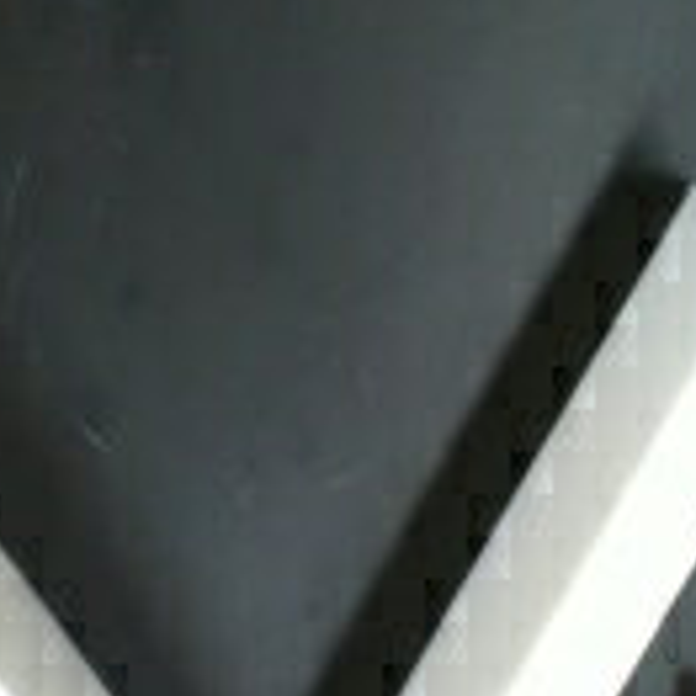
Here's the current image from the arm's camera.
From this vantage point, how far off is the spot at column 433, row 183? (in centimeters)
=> 19.9 centimeters.
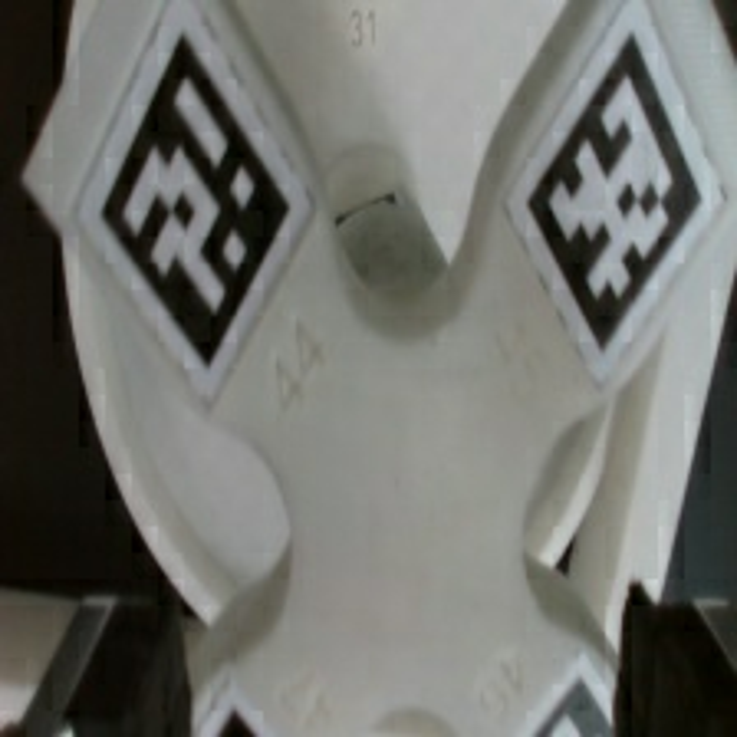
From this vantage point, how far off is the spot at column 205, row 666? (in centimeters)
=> 9.6 centimeters.
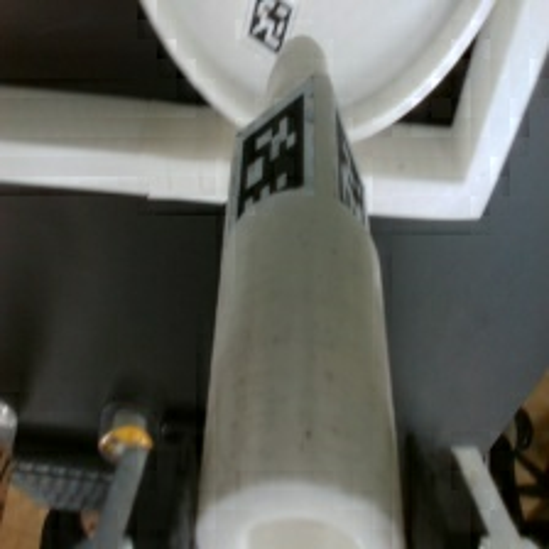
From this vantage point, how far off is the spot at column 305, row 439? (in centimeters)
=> 7.0 centimeters.
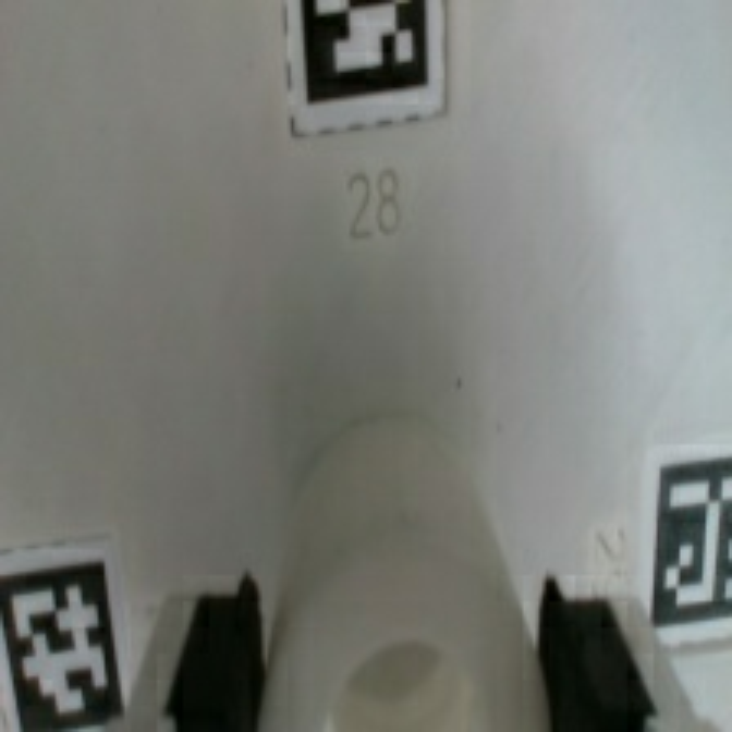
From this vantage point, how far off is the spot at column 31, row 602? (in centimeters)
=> 15.9 centimeters.
